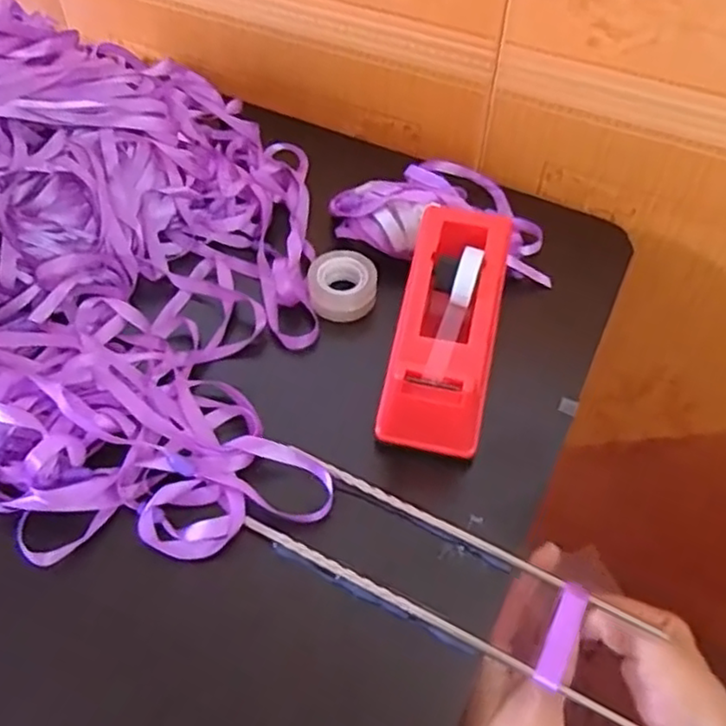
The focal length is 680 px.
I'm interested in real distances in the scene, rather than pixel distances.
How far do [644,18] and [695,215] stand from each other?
0.543ft

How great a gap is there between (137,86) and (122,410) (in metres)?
0.270

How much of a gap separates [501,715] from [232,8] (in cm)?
58.7

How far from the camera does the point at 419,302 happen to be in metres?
0.410

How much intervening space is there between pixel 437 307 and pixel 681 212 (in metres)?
0.262

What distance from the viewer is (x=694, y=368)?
665 millimetres

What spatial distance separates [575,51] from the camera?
0.479m

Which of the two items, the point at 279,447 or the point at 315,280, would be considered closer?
the point at 279,447

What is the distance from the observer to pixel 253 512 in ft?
1.270

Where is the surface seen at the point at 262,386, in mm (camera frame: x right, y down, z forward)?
(-69, 15, 470)

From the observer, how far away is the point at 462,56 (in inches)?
20.62

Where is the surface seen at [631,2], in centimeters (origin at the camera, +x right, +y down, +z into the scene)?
(17.9, -24.0, 43.8)

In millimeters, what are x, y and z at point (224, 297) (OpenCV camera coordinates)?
(-98, -47, 481)

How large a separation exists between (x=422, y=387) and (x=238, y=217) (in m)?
0.226

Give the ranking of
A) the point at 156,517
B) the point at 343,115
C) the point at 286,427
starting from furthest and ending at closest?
1. the point at 343,115
2. the point at 286,427
3. the point at 156,517

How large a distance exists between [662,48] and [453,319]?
9.81 inches

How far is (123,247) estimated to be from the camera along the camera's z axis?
48.9 centimetres

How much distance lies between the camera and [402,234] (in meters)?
0.479

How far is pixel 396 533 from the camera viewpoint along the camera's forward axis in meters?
0.388

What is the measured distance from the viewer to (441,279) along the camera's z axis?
1.351ft

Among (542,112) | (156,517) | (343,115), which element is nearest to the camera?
(156,517)

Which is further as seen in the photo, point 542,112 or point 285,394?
point 542,112

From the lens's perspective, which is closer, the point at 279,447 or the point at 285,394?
the point at 279,447
